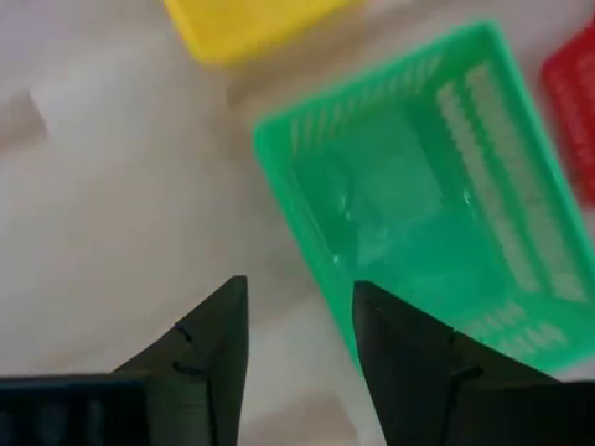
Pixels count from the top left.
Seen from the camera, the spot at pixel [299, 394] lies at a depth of 9.0 in.
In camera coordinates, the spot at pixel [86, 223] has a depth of 8.5 in.
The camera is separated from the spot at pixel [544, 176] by 7.2 in.
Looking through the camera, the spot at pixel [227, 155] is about 8.7 in away.
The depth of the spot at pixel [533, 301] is 8.6 in.
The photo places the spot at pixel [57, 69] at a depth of 8.3 in.
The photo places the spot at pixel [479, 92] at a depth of 7.6 in.
